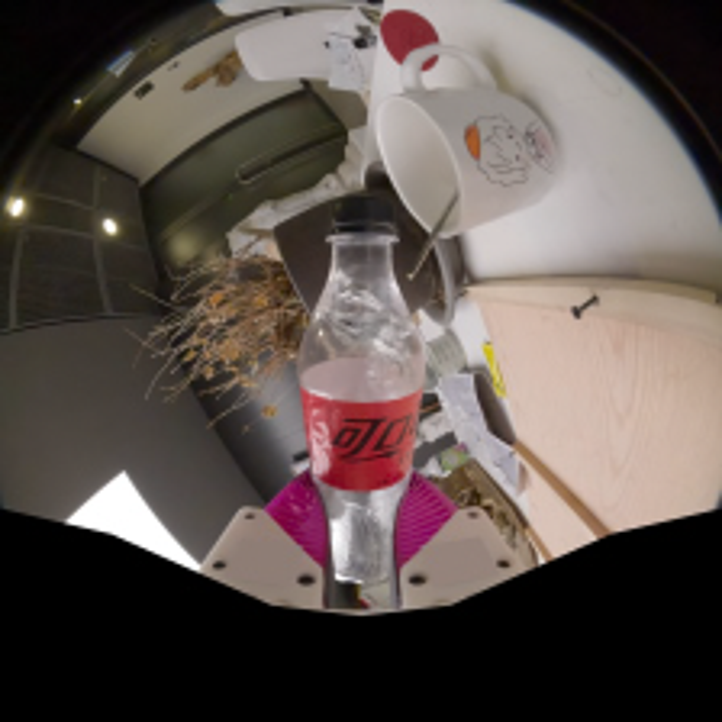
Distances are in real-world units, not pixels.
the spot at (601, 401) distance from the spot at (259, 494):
11 feet
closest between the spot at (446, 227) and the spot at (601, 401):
the spot at (446, 227)
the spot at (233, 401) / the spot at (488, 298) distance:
9 feet
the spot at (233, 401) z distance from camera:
8 feet
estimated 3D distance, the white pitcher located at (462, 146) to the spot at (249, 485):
11 feet
